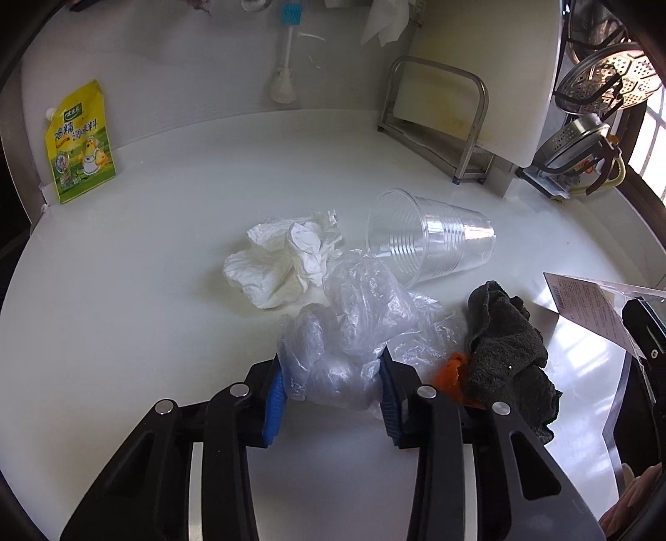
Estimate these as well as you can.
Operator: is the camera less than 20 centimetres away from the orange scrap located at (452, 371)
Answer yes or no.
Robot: Yes
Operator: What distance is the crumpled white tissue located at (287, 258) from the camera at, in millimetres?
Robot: Depth: 160 millimetres.
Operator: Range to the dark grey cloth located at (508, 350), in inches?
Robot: The dark grey cloth located at (508, 350) sits about 4.3 inches away.
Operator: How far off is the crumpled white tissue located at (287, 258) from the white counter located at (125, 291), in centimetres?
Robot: Best guess: 13.6 centimetres.
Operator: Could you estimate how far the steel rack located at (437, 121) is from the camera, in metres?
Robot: Maybe 0.317 metres.
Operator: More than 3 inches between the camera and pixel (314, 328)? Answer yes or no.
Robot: Yes
